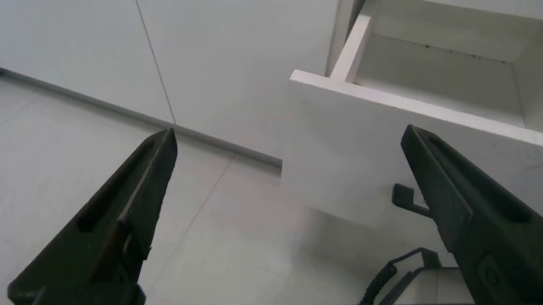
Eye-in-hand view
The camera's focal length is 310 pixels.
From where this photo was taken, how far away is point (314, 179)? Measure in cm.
40
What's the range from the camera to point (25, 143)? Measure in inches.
36
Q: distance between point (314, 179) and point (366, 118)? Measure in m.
0.13
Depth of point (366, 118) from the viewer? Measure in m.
0.30
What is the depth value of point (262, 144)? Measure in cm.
77
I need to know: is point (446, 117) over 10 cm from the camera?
Yes
